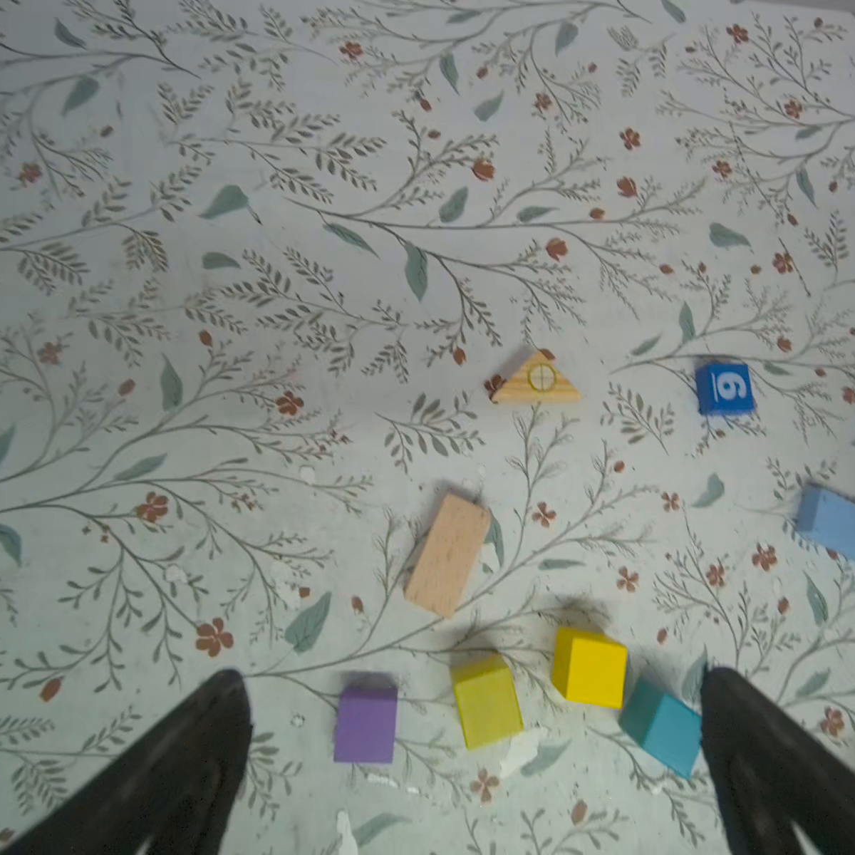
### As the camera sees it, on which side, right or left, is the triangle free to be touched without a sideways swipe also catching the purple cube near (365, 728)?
right

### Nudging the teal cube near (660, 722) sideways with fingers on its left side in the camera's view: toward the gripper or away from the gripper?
away from the gripper

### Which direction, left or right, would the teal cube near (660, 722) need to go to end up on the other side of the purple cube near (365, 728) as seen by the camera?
left

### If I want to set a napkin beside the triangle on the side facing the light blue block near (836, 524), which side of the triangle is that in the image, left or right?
right

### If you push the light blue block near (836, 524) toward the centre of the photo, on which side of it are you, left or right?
right

